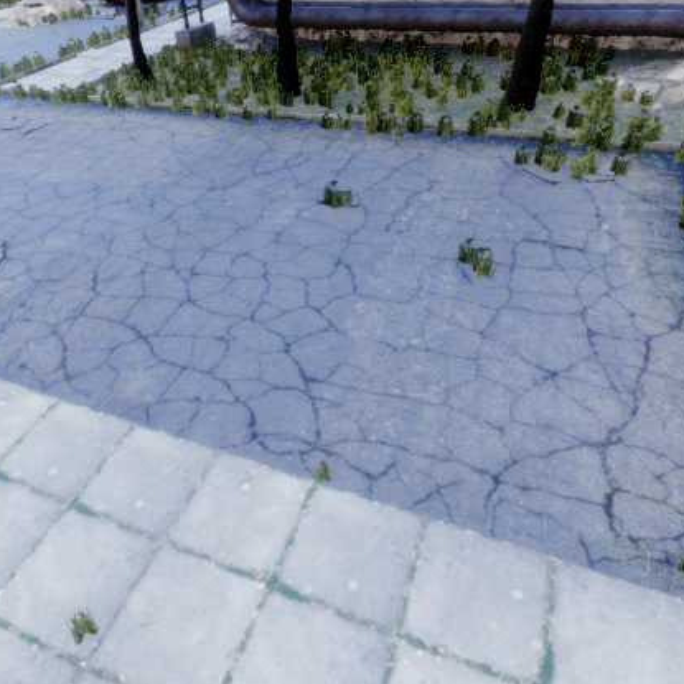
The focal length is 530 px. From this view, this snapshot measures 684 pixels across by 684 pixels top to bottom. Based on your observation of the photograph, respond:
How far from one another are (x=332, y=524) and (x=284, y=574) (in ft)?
1.87

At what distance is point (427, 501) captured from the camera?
15.5 ft

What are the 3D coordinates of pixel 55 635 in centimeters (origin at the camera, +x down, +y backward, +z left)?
(218, -381, 214)

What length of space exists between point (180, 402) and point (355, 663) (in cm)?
300

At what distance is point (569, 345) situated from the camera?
20.5 feet

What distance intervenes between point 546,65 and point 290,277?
1054 centimetres

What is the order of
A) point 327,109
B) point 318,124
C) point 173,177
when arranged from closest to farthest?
point 173,177
point 318,124
point 327,109

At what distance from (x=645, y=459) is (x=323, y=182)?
266 inches

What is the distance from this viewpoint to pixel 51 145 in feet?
36.7

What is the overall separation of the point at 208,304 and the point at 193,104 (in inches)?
330

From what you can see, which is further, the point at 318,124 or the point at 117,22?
the point at 117,22

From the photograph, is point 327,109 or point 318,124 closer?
point 318,124

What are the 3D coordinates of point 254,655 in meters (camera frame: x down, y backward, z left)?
(2.22, -3.77, 0.64)

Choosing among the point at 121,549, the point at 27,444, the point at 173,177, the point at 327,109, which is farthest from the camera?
the point at 327,109

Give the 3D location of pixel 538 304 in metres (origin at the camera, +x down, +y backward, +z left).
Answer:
(-0.49, -6.83, -2.42)

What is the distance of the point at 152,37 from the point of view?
64.1 feet

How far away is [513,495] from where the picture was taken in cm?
478

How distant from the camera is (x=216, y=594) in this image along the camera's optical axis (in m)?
4.07

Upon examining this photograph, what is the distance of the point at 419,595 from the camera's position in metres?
4.12

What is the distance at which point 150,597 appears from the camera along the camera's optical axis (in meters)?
4.04

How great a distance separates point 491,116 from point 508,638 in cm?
1003

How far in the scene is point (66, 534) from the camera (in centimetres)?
440

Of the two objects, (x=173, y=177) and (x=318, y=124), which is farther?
(x=318, y=124)
